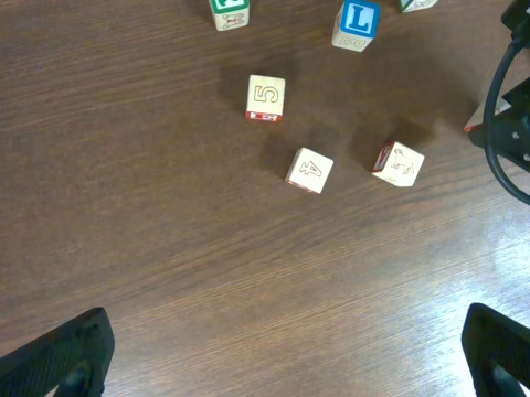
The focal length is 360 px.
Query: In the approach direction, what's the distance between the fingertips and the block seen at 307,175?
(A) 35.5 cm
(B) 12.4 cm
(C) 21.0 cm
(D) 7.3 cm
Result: C
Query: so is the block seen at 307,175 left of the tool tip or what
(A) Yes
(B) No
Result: B
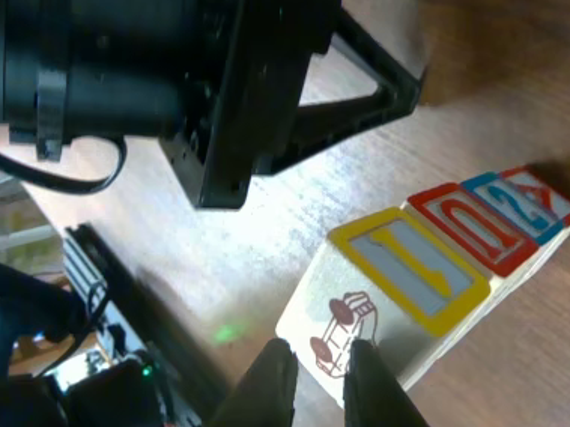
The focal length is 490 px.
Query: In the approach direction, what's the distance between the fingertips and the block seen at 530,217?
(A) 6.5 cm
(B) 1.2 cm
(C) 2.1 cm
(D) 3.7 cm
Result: A
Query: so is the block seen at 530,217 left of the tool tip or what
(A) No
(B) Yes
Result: A
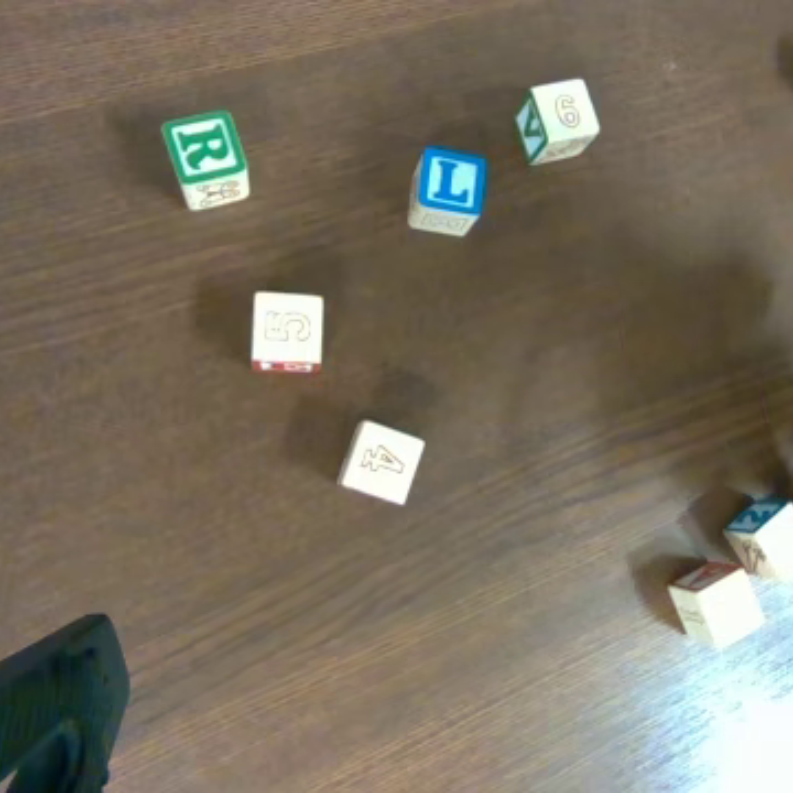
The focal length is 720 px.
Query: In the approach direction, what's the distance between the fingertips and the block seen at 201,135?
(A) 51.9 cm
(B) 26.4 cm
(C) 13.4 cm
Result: B
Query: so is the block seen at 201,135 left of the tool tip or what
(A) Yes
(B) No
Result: A
